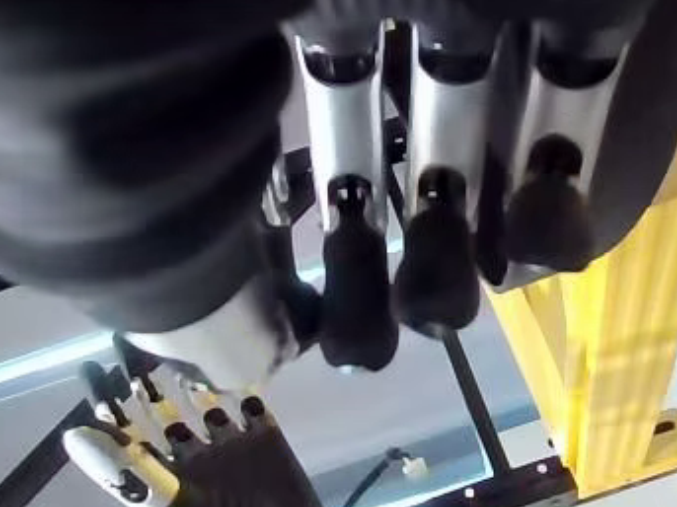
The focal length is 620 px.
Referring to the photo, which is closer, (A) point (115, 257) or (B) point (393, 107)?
(A) point (115, 257)

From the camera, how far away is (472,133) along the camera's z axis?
94mm

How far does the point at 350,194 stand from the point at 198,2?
5.6 centimetres

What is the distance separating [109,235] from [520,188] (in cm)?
6.2

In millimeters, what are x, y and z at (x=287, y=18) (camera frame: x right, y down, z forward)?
(-5, -25, 69)

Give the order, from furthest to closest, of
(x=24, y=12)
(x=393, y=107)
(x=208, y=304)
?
(x=393, y=107), (x=208, y=304), (x=24, y=12)

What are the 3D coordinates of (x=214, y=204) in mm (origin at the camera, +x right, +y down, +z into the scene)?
(-14, -6, 72)

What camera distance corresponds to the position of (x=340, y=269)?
0.102 metres

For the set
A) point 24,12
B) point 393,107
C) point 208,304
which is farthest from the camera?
point 393,107

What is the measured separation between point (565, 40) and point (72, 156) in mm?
59

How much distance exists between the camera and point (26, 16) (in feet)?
0.174

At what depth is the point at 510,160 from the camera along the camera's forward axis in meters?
0.097

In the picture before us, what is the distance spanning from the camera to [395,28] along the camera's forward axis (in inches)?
4.90

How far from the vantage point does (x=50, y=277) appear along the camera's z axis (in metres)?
0.077

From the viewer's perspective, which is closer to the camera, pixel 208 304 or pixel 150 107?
pixel 150 107

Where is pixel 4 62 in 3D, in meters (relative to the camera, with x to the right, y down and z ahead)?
(-0.028, -0.016, 0.056)

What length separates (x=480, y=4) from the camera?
7.1 centimetres

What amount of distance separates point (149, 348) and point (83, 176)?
0.120 feet

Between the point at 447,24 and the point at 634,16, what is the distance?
2.4 centimetres

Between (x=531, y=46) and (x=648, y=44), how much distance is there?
0.066 metres

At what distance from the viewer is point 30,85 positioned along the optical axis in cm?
5.7

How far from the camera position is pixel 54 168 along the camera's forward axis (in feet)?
0.206
